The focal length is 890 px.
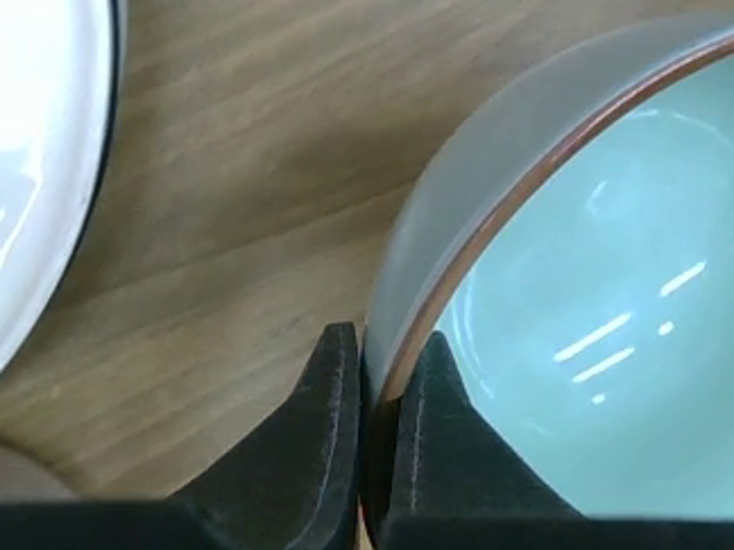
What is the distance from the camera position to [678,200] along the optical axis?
162 millimetres

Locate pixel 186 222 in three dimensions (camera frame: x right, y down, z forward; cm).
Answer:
(-4.7, -1.4, 23.5)

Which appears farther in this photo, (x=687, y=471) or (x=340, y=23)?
(x=340, y=23)

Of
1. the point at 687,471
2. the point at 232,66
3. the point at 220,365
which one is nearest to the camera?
the point at 687,471

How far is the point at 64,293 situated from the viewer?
0.768 feet

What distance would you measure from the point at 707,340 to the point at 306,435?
0.348ft

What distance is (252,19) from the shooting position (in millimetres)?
224

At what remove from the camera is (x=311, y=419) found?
0.337 ft

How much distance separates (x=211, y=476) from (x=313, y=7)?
16.3 centimetres

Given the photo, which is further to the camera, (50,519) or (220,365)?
(220,365)

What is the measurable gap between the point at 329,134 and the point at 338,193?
0.016 metres

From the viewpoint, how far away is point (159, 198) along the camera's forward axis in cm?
23.2

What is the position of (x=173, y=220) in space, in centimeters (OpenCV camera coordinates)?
(-5.0, -1.4, 23.4)

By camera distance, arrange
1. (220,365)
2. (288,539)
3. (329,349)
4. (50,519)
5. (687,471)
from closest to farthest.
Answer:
(50,519) < (288,539) < (329,349) < (687,471) < (220,365)

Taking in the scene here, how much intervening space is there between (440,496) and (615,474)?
10.4 cm

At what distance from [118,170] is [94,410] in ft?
0.214

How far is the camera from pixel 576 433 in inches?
6.84

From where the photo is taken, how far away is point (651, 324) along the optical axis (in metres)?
0.173

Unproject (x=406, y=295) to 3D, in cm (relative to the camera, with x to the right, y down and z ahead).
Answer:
(0.5, 0.3, 11.5)

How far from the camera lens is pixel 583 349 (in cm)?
17.2

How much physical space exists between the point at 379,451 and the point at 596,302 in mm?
89

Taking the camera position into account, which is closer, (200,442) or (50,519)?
(50,519)

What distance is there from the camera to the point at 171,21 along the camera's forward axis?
0.724 feet
